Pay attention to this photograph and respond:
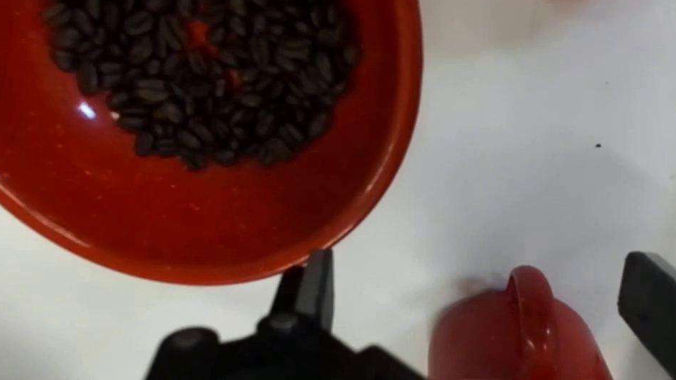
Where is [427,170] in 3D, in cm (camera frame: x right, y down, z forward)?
(3.8, -0.8, 22.2)

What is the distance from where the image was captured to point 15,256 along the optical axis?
0.280 meters

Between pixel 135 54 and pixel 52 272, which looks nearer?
pixel 135 54

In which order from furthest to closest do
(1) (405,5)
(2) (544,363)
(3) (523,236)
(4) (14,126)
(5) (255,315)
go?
1. (5) (255,315)
2. (3) (523,236)
3. (4) (14,126)
4. (2) (544,363)
5. (1) (405,5)

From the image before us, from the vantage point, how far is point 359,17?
0.571 feet

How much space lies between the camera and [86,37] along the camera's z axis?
20.8 centimetres

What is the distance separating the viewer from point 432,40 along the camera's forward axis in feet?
0.652

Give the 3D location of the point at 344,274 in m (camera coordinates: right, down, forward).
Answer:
(0.003, 0.041, 0.253)

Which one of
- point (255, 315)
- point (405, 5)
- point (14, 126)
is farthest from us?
point (255, 315)

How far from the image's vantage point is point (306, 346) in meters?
0.106

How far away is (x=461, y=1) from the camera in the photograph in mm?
191

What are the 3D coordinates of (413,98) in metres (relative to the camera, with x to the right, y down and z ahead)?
(0.023, -0.028, 0.159)

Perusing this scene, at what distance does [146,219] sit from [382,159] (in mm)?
101

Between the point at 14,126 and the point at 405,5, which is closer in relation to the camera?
the point at 405,5

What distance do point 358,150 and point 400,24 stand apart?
0.167ft

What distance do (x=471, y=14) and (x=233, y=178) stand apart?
0.374 feet

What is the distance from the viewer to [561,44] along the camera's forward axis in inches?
7.55

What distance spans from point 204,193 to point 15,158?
6.7 cm

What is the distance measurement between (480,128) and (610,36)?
57 mm

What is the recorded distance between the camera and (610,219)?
21.8cm

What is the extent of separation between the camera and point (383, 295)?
254 mm

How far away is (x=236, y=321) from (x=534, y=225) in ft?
0.517

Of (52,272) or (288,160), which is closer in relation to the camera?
(288,160)
